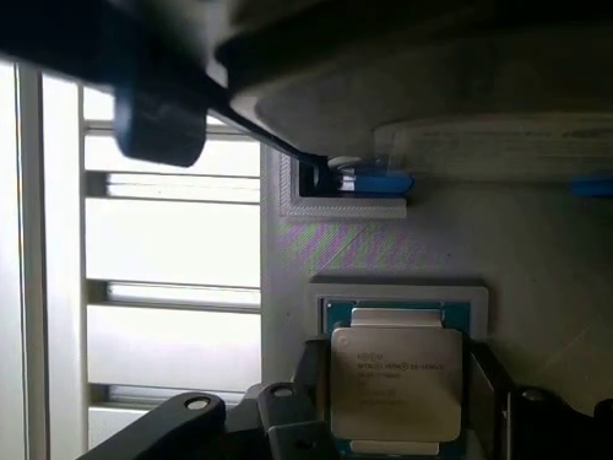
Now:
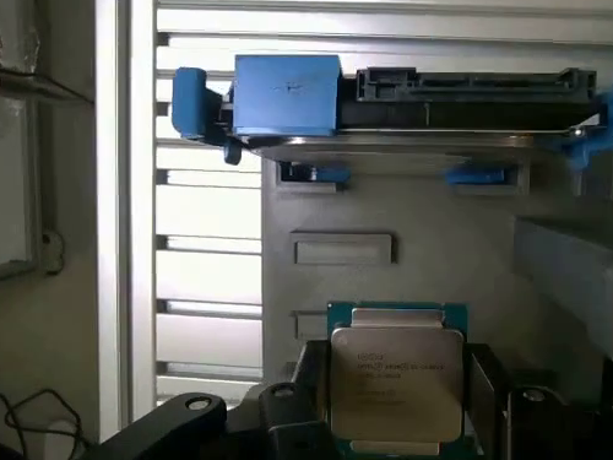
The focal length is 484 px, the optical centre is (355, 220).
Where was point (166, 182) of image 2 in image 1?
[103, 193]
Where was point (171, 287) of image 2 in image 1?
[114, 363]
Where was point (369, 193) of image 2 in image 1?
[445, 212]
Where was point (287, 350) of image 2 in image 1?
out of view
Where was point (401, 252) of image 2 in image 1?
[498, 311]
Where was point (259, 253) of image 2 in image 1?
[257, 309]
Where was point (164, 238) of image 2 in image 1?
[104, 284]
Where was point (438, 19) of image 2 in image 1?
out of view
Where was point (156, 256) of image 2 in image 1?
[90, 314]
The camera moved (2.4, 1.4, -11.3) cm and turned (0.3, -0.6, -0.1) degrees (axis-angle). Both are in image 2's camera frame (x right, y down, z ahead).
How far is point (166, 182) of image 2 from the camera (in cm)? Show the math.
In image 1: (103, 193)
Lens distortion: small
Without the rotation = (103, 193) rotated by (-0.3, 0.6, 0.1) degrees = (110, 195)
Disparity in x = 110 − 166 = -56 px
Pixels from centre = 110 − 355 = -245 px
Depth = (focal length × move right − pixels from centre × move ahead) ÷ disparity = (484 × 2.4 − (-245) × (-11.3)) ÷ (-56) = (1161.6 − 2768.5) ÷ (-56) = -1606.9 ÷ (-56) = 28.7 cm
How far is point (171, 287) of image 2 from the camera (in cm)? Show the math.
In image 1: (114, 363)
Lens distortion: small
Without the rotation = (114, 363) rotated by (-0.3, 0.6, 0.1) degrees = (120, 365)
Disparity in y = 365 − 287 = 78 px
Pixels from centre = 365 − 220 = 145 px
Depth = (focal length × move down − pixels from centre × move ahead) ÷ disparity = (484 × 1.4 − 145 × (-11.3)) ÷ 78 = (677.6 − (-1638.5)) ÷ 78 = 2316.1 ÷ 78 = 29.7 cm
